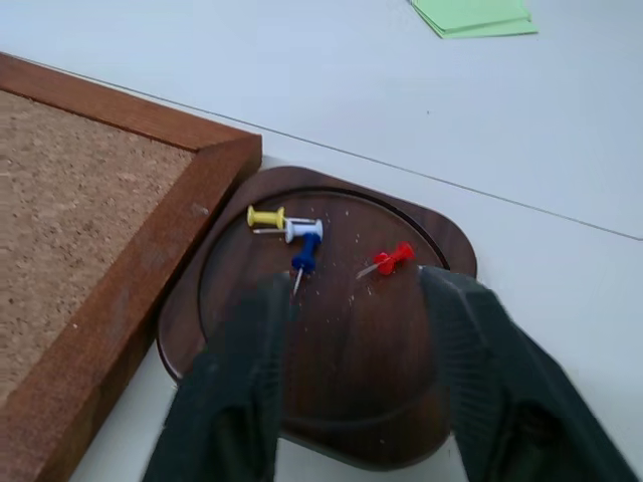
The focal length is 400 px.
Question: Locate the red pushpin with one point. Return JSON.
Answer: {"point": [389, 260]}

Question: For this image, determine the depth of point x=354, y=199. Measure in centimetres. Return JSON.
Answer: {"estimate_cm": 15.8}

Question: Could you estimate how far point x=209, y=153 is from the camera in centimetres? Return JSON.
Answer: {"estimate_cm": 15.5}

